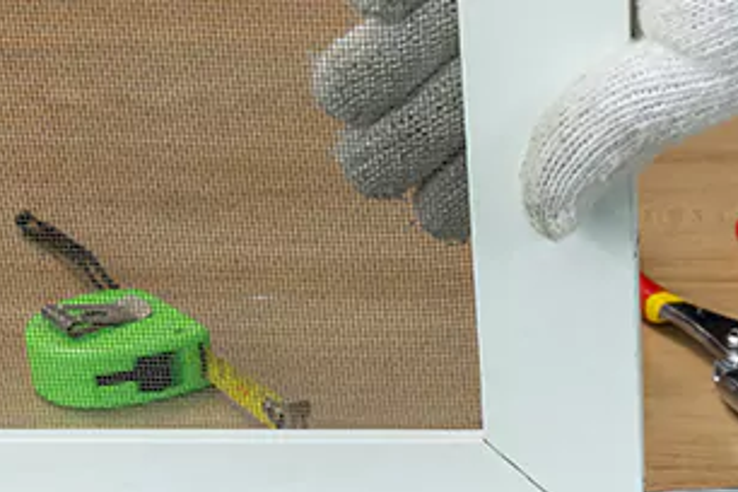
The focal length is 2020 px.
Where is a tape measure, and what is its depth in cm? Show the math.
Pixel: (131, 348)
Edge pixels: (44, 307), (305, 428)
Span in pixels = √((305 − 44)² + (428 − 307)²) = 288 px
Physical span ≈ 11.4 cm
Distance = focal length × physical span / span in pixels = 2020 × 11.4 / 288 = 80.0 cm
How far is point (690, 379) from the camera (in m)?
1.061
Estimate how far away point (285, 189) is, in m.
0.778
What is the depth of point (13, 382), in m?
0.811
